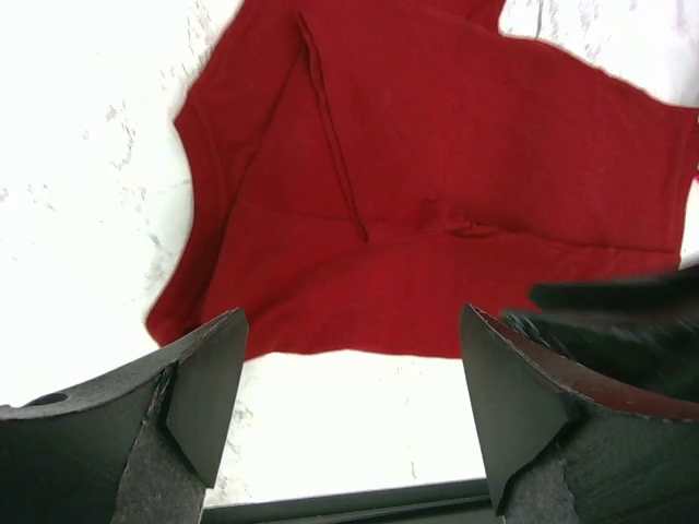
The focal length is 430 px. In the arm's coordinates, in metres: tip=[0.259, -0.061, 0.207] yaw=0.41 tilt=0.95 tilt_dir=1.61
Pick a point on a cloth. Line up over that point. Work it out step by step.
Cloth: pixel (389, 152)
Where the gripper would land: (245, 286)
Gap right in the picture ≈ 0.127 m
Gap up in the picture ≈ 0.111 m
Picture right, in the arm's axes = (cos(yaw), sin(yaw)) = (cos(0.41), sin(0.41)) = (0.917, 0.399)
Picture up, in the arm's axes = (-sin(yaw), cos(yaw)) = (-0.399, 0.917)
Move = gap right × picture right + gap up × picture up = 0.127 × (0.917, 0.399) + 0.111 × (-0.399, 0.917) = (0.072, 0.152) m
Target = tip + move = (0.259, -0.061) + (0.072, 0.152) = (0.331, 0.091) m
Length of the move = √(0.072² + 0.152²) = 0.168 m
Lined up to begin with (within 0.02 m)? 0.168 ≥ 0.02, so no
